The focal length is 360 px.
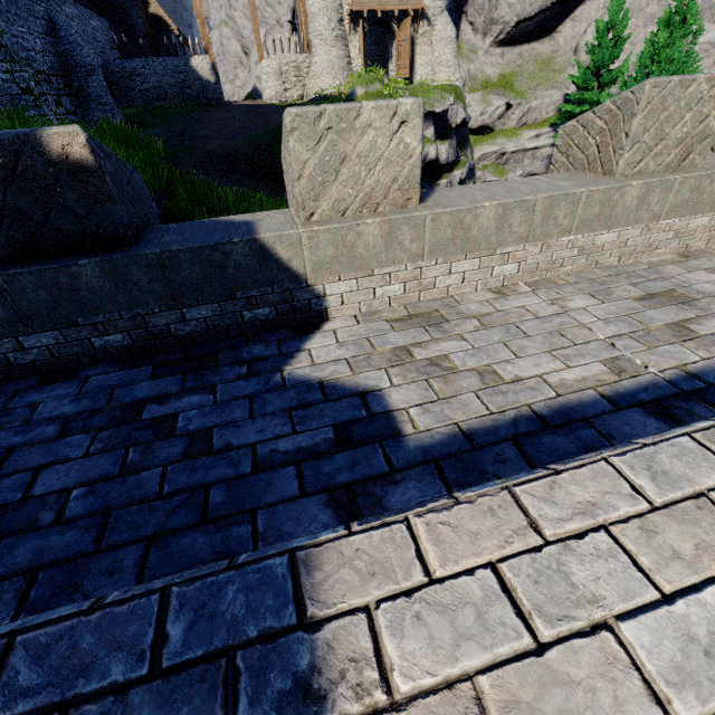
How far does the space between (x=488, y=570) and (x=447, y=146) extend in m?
27.4

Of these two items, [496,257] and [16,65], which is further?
[16,65]

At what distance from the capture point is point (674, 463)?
1264 mm

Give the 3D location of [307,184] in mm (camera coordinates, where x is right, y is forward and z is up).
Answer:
(-497, 3576, 1727)

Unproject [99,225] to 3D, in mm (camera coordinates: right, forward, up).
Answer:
(-2386, 3312, 1227)

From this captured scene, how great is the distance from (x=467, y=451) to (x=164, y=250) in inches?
125

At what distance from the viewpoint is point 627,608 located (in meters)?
0.93

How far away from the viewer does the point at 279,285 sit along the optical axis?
3.82m

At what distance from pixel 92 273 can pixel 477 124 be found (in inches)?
1527

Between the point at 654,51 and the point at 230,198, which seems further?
the point at 654,51

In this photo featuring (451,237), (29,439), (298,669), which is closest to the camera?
(298,669)

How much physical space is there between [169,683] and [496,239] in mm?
4473

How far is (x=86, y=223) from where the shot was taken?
3.28 metres

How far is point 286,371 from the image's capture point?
3.45 metres

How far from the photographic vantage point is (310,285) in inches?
154

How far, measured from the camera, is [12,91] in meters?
13.1

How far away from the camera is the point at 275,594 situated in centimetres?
100

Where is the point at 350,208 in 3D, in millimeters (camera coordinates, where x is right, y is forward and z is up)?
(-77, 3814, 1591)

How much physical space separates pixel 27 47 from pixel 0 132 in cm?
2259

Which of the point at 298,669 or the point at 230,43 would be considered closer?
the point at 298,669

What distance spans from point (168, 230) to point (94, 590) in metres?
3.27

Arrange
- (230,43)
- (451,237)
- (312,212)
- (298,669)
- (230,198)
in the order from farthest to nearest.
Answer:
(230,43)
(230,198)
(451,237)
(312,212)
(298,669)

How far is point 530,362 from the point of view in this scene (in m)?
3.35
